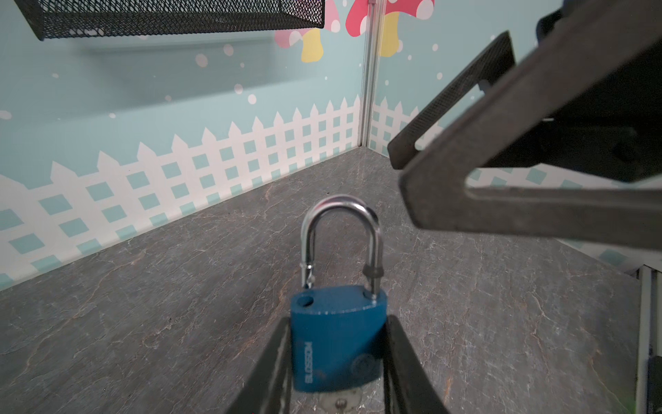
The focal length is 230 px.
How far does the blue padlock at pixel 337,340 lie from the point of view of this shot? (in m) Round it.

0.08 m

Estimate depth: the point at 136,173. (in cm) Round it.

47 cm

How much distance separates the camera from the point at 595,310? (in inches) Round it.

15 in

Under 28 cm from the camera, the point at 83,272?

no

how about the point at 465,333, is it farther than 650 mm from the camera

no

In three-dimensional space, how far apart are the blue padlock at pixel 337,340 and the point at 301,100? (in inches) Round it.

26 in

